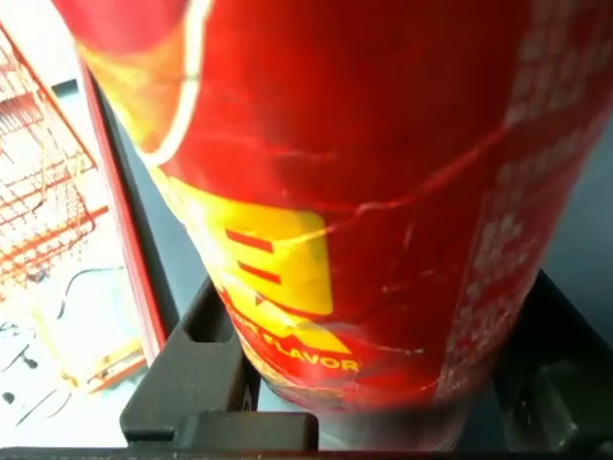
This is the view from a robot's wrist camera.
### i need the depth for point (593, 300)
(A) 18.8 cm
(B) 35.1 cm
(A)

### i need the depth for point (124, 225)
(A) 103.5 cm
(B) 51.6 cm
(C) 25.7 cm
(C)

### i need the depth for point (568, 226)
(A) 39.2 cm
(B) 21.8 cm
(B)

